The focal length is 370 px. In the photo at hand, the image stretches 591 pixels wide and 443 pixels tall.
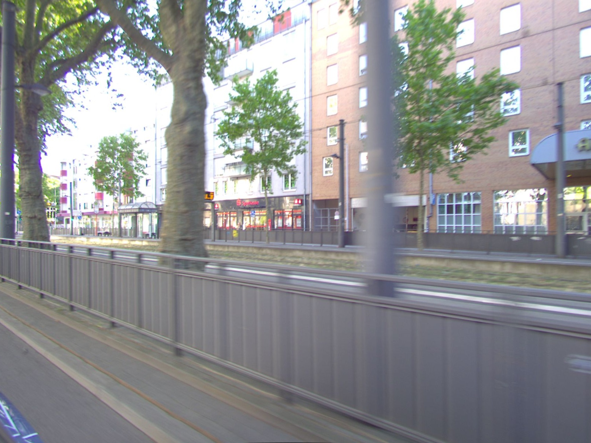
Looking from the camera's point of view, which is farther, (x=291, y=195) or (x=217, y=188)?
(x=217, y=188)

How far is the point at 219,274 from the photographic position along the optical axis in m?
8.62

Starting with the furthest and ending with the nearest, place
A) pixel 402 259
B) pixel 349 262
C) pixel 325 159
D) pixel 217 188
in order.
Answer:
pixel 217 188
pixel 325 159
pixel 349 262
pixel 402 259

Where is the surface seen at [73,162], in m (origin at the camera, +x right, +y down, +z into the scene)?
(-44.79, -11.58, 73.92)

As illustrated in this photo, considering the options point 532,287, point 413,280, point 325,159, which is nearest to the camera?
point 532,287

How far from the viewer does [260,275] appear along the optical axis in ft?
27.7

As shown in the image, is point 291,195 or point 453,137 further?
point 291,195

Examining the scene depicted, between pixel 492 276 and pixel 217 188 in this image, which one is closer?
pixel 492 276

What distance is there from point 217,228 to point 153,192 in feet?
49.9

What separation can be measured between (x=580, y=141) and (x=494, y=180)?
8991mm

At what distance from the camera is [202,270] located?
6.64 m

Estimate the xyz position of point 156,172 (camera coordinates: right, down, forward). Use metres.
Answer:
(-20.36, -6.91, 53.69)

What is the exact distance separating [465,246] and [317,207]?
21430mm

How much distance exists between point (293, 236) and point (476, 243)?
33.3 feet

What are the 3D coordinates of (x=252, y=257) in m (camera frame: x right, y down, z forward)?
(-2.01, 1.65, 17.26)

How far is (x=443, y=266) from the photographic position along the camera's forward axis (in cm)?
1296

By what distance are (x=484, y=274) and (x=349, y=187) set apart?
22.2 meters

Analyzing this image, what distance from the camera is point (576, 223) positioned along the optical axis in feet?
75.8

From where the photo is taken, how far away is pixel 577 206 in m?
23.0

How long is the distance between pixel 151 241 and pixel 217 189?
1817 cm

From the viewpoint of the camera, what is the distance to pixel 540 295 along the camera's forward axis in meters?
7.78

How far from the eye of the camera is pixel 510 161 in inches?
984

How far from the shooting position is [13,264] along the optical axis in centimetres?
741
